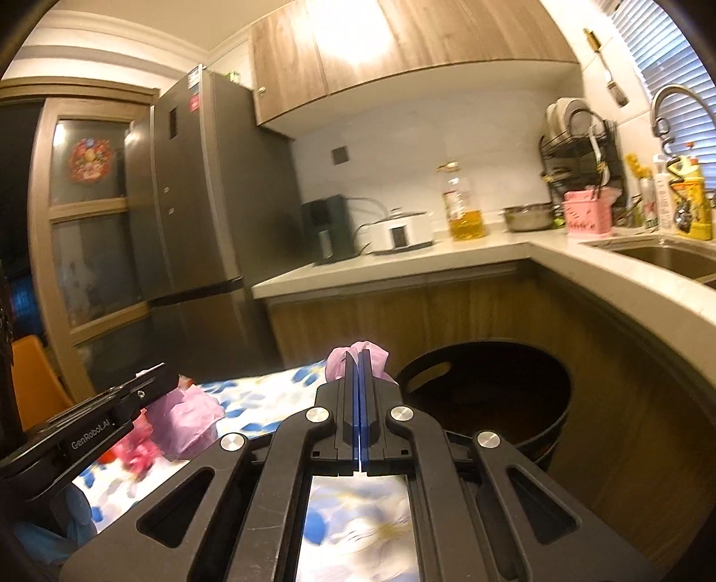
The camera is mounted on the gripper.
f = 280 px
What depth does the camera see the black bin at <488, 394> at? No need to be exact.
Answer:
Somewhere near 37 cm.
Depth to the surface at <255, 171>, please. No need to be exact.
Answer:
Approximately 107 cm.
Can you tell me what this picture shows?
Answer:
A black gripper reaches over a patterned cloth with pink fabric items on it, in a kitchen with a tall fridge, wooden cabinets and a light countertop.
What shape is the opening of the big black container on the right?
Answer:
Its opening is rounded, looking like an oval from this angle.
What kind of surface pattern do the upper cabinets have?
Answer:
They have a streaky wood-grain pattern.
What is the distance between the camera and the surface at <338, 98>? No need to be exact.
Answer:
Looks like 98 cm.
The surface at <502, 286> and the surface at <166, 307>: which is further from the camera?
Answer:
The surface at <166, 307> is more distant.
